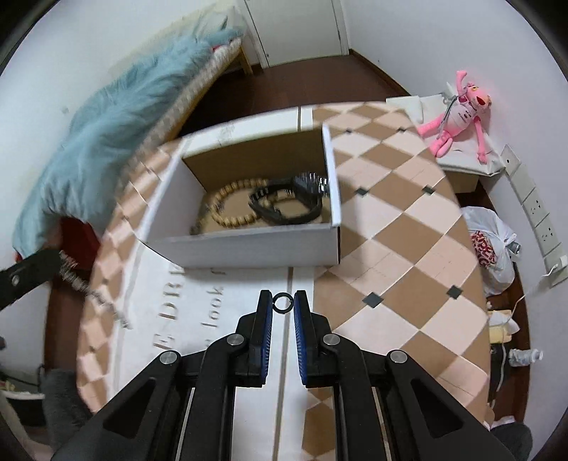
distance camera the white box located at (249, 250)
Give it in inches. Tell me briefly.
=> Estimated at 6.9 inches.
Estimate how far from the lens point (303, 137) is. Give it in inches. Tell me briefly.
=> 8.1 inches or so.
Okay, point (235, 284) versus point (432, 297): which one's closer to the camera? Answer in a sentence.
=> It looks like point (432, 297) is nearer.
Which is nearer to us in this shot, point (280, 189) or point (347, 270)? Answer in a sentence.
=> Point (347, 270) is nearer.
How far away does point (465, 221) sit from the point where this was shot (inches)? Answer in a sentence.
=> It's 7.0 inches away.
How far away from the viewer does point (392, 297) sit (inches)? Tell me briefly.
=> Estimated at 6.6 inches.
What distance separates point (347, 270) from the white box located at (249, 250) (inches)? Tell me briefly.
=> Close to 3.5 inches.
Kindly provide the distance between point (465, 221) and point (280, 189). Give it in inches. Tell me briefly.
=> roughly 8.4 inches
